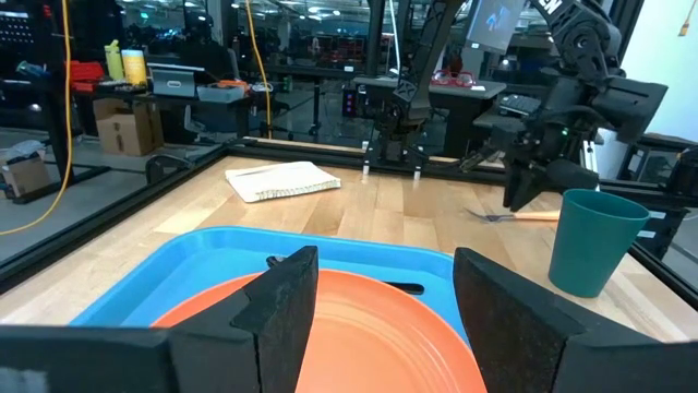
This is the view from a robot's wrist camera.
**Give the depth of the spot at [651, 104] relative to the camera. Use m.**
0.44 m

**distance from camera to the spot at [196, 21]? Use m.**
3.36 m

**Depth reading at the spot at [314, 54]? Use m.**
3.55 m

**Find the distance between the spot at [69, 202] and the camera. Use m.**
2.18 m

